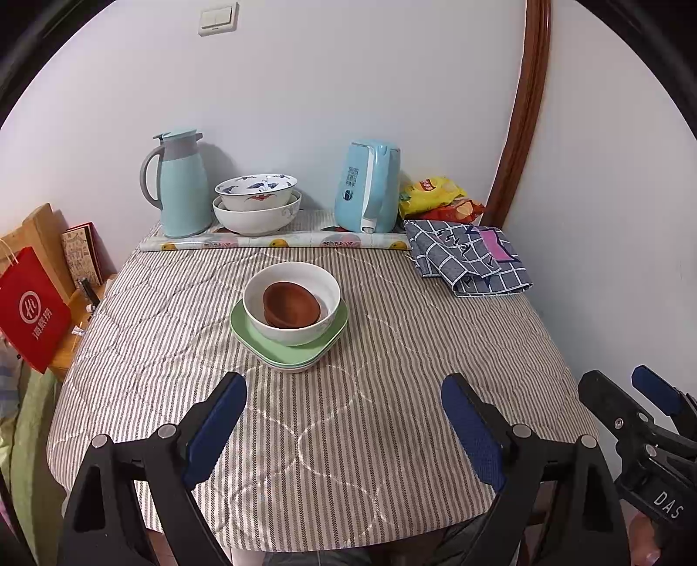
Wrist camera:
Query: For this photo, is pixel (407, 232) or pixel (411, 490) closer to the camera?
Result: Pixel (411, 490)
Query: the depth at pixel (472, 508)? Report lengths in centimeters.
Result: Approximately 21.3 cm
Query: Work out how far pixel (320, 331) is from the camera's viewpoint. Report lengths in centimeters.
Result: Approximately 30.9 cm
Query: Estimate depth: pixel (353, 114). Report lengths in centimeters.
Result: Approximately 51.4 cm
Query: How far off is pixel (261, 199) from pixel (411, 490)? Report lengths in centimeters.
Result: Approximately 51.0 cm
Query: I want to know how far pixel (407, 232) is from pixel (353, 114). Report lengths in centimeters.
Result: Approximately 31.5 cm
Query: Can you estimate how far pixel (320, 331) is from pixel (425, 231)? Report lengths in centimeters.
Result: Approximately 32.5 cm
